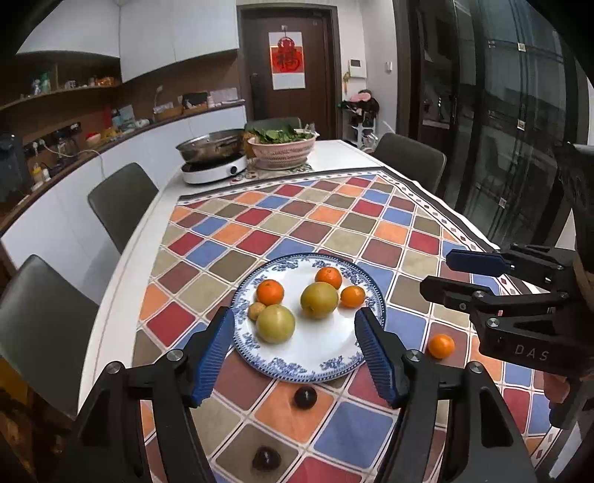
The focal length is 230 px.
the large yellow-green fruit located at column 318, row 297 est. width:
0.050 m
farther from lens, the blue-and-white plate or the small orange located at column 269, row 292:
the small orange
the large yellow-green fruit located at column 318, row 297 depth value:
0.280 m
